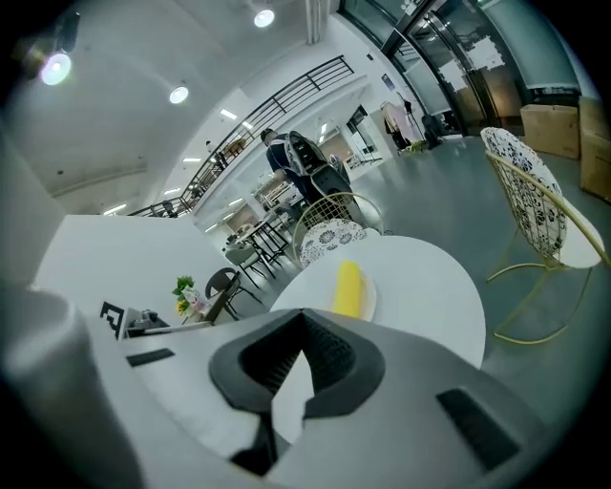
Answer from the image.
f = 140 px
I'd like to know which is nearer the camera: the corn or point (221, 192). the corn
